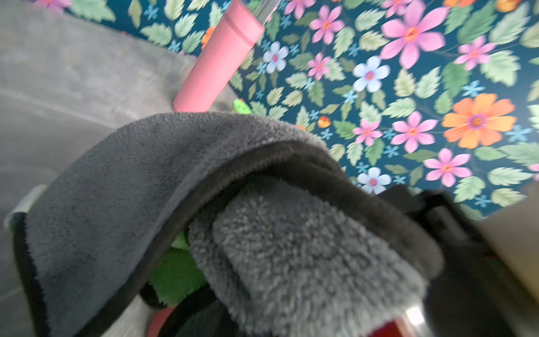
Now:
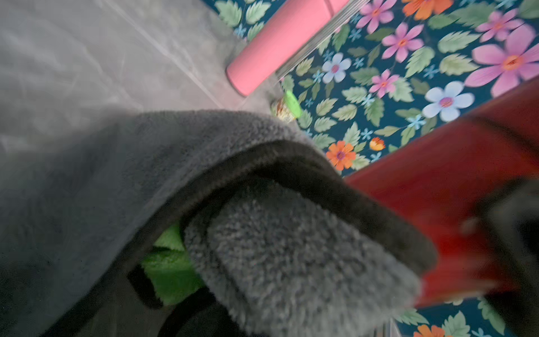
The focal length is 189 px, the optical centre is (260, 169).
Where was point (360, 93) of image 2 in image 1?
[301, 78]
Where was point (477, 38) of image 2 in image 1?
[384, 15]
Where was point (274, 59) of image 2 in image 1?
[212, 89]
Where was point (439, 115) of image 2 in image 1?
[366, 87]
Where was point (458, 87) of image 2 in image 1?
[376, 61]
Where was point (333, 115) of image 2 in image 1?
[283, 102]
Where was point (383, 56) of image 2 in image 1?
[313, 40]
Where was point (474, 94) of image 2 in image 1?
[389, 65]
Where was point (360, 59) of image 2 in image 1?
[295, 46]
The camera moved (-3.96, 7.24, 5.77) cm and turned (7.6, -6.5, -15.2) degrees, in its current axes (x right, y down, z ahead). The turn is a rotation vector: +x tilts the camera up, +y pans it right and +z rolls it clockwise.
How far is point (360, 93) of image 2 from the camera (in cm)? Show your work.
Match in image 1: (301, 78)
Lens distortion: small, but non-square pixels can throw off triangulation
Estimated depth ≈ 57.6 cm
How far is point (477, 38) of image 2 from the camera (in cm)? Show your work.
Match in image 1: (384, 15)
Lens distortion: small, but non-square pixels can throw off triangulation
Estimated depth ≈ 44.1 cm
